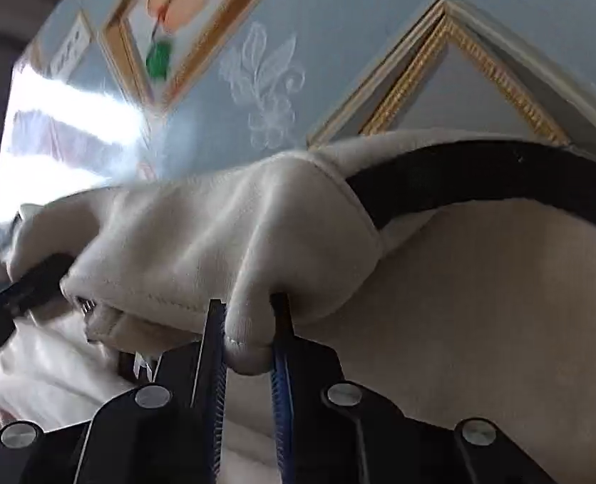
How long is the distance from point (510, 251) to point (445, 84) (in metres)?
0.058

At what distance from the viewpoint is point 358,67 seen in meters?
0.150

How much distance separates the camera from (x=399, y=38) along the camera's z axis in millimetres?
142

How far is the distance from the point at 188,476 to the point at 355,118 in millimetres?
124

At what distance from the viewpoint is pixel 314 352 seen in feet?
0.321

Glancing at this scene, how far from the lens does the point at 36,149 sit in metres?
0.312

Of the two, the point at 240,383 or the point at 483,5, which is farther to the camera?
the point at 240,383

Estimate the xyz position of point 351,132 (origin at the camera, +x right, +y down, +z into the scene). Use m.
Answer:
(0.019, -0.038, 0.150)

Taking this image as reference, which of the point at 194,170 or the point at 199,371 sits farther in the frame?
the point at 194,170

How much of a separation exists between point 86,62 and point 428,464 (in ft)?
1.067

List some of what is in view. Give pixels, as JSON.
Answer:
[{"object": "black band", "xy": [570, 192]}]

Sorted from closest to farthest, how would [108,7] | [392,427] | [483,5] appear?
1. [392,427]
2. [483,5]
3. [108,7]

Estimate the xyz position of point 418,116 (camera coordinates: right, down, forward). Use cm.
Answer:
(4.0, -4.0, 13.6)

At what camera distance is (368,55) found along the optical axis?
0.149 meters

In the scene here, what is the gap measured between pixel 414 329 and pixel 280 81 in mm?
110

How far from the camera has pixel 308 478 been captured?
70mm

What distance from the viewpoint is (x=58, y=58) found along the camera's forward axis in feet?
1.044

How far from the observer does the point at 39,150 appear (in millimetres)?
307
